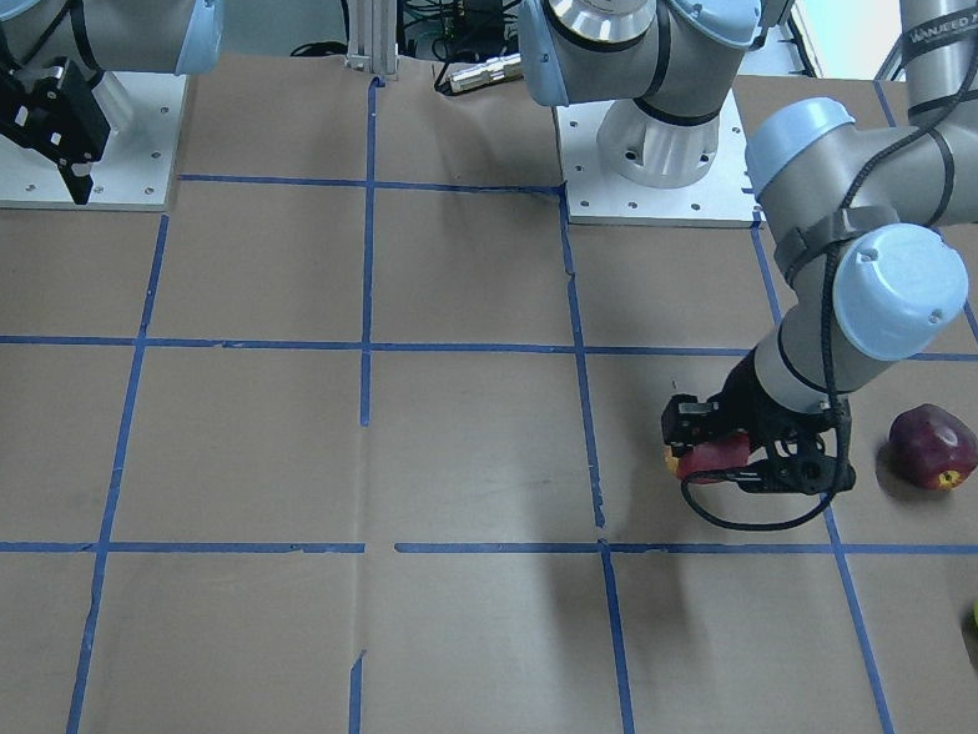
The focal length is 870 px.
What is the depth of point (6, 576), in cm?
82.2
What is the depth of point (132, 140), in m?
1.09
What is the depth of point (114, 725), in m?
0.76
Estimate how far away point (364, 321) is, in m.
0.99
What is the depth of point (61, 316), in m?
0.97
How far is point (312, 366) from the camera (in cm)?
95.7
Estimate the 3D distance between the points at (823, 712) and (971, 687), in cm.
14.5
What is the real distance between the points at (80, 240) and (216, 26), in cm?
29.6
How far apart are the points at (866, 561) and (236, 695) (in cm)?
62.5
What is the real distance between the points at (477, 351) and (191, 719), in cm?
48.0
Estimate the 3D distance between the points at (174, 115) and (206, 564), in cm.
61.7
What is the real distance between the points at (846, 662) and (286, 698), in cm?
52.2
